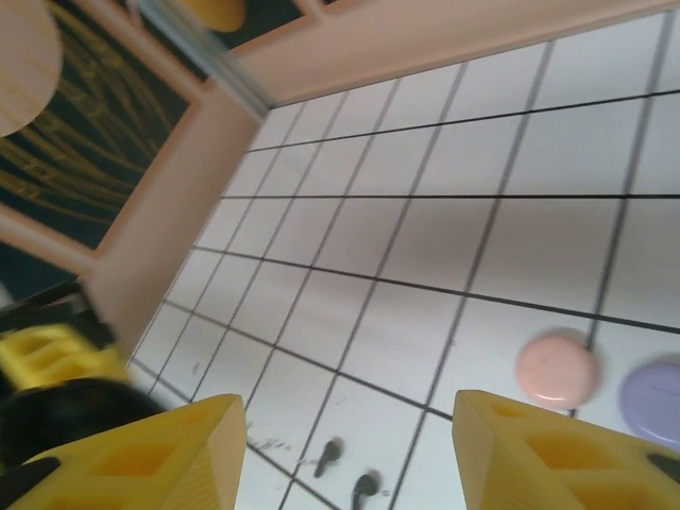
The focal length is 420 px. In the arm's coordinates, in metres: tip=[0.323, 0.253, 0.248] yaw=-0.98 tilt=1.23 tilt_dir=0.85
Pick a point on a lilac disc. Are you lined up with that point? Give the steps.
Lilac disc: pixel (650, 390)
Where the gripper would land if lowered straight down: below the image
Gap right in the image: about 0.060 m
Gap up in the image: about 0.059 m
Image right, in the arm's axes = (cos(yaw), sin(yaw)) = (cos(-0.98), sin(-0.98)) = (0.557, -0.830)
Image up, in the arm's axes = (-sin(yaw), cos(yaw)) = (0.830, 0.557)
Move = gap right * image right + gap up * image up = 0.060 * (0.557, -0.830) + 0.059 * (0.830, 0.557) = (0.082, -0.017) m
Target = tip + move = (0.323, 0.253) + (0.082, -0.017) = (0.405, 0.236) m
Distance to move = sqrt(0.082^2 + (-0.017)^2) = 0.084 m
Lined up (within 0.02 m)? 0.084 >= 0.02, so no
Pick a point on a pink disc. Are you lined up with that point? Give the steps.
Pink disc: pixel (556, 367)
Where the gripper would land if lowered straight down: below the image
Gap right in the image: about 0.017 m
Gap up in the image: about 0.085 m
Image right, in the arm's axes = (cos(yaw), sin(yaw)) = (cos(-0.98), sin(-0.98)) = (0.557, -0.830)
Image up, in the arm's axes = (-sin(yaw), cos(yaw)) = (0.830, 0.557)
Move = gap right * image right + gap up * image up = 0.017 * (0.557, -0.830) + 0.085 * (0.830, 0.557) = (0.080, 0.033) m
Target = tip + move = (0.323, 0.253) + (0.080, 0.033) = (0.403, 0.286) m
Distance to move = sqrt(0.080^2 + 0.033^2) = 0.087 m
Lined up (within 0.02 m)? 0.087 >= 0.02, so no
